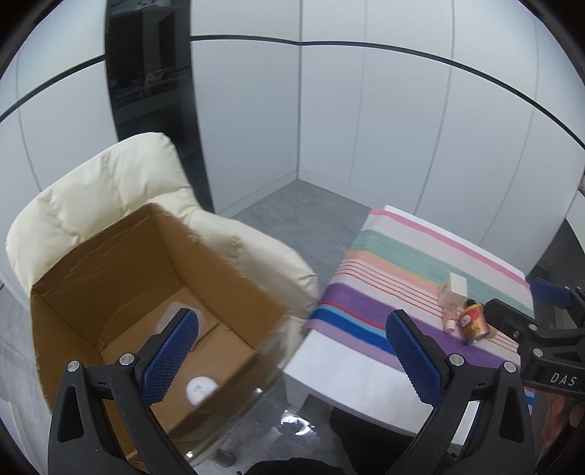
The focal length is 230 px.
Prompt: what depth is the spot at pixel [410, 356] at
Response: 76 millimetres

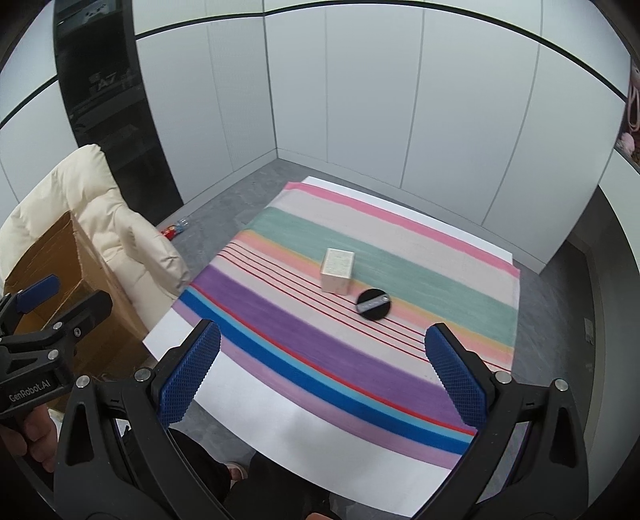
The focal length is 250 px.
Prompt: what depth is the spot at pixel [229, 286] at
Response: 403 millimetres

